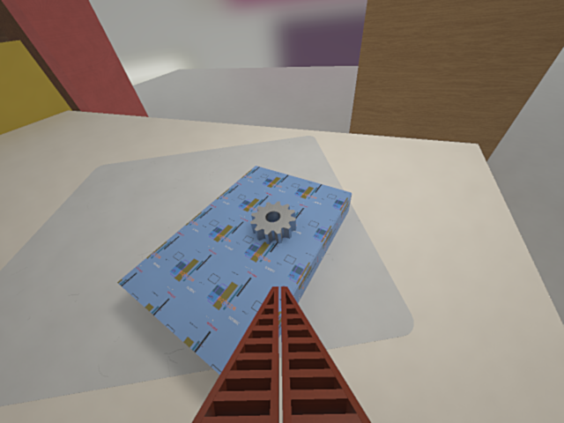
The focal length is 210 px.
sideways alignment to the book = left by 41 millimeters
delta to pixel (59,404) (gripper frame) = left by 170 millimeters, down by 115 millimeters, forward by 17 millimeters
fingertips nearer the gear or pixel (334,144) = the gear
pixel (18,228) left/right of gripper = left
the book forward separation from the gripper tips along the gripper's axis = 81 millimeters
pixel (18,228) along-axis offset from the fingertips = 204 millimeters
